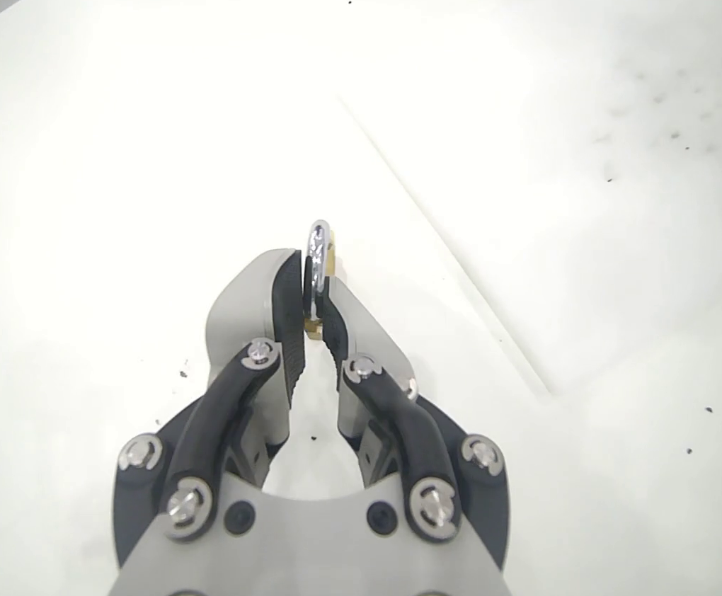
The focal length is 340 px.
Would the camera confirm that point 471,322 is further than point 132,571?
Yes

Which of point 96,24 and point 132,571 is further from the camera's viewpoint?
point 96,24

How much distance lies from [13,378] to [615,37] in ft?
1.350

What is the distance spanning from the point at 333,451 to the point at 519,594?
3.94 inches

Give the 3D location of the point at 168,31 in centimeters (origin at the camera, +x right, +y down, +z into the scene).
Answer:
(-13.2, -18.6, 20.6)

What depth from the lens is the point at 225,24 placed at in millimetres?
208

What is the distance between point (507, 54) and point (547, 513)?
248 mm

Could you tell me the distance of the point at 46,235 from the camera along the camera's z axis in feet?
0.569

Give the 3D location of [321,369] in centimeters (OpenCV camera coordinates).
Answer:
(-1.9, 3.4, 16.5)

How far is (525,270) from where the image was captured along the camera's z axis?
178 mm

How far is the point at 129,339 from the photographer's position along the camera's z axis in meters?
0.164

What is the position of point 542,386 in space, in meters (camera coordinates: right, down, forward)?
(0.084, 0.041, 0.167)

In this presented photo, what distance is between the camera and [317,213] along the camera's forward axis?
18.1 centimetres

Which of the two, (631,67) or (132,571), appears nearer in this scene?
(132,571)

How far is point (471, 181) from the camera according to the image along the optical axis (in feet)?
0.613

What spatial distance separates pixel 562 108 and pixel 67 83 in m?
0.319

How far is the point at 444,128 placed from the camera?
193 millimetres

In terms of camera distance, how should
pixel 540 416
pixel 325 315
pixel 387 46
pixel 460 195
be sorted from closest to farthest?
1. pixel 325 315
2. pixel 540 416
3. pixel 460 195
4. pixel 387 46

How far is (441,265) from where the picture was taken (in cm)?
17.7

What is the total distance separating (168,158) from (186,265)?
0.071 metres

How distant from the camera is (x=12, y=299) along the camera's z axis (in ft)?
0.543

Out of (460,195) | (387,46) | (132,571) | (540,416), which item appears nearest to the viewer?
(132,571)

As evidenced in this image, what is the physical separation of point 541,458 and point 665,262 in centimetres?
11.7
